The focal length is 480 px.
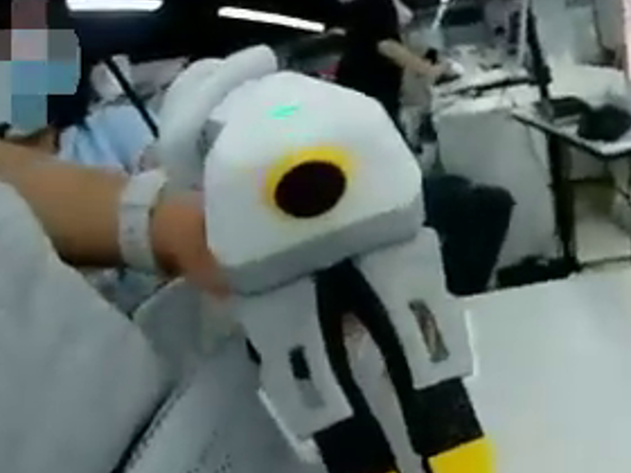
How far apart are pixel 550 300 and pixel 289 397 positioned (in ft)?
1.144

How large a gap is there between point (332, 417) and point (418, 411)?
0.093ft

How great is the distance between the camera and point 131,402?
0.177 m

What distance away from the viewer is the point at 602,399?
0.276 m

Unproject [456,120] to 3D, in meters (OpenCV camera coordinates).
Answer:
(0.472, -0.431, 1.626)

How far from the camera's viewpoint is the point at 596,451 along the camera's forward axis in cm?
23.8

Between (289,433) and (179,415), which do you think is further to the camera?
(179,415)

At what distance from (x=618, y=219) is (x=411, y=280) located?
214.6 cm

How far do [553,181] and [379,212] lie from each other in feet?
4.818

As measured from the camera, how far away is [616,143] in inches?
17.87

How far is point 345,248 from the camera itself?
6.71 inches

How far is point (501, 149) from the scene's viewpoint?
5.309ft

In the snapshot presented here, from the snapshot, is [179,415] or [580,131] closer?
[179,415]

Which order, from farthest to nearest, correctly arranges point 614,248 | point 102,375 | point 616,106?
point 614,248, point 616,106, point 102,375

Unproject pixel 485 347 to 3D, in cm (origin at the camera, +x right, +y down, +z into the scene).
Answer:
(14.5, 9.3, 37.9)

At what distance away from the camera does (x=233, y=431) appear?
20.4cm

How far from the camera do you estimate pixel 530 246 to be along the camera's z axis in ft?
5.624

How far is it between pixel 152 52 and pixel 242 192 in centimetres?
538.9

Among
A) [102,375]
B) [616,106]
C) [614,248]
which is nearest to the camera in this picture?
[102,375]

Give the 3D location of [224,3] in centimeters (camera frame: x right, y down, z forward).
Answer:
(-105.5, -246.6, 451.4)

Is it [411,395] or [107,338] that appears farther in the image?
[107,338]

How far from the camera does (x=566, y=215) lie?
140.8cm

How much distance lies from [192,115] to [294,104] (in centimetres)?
3.8
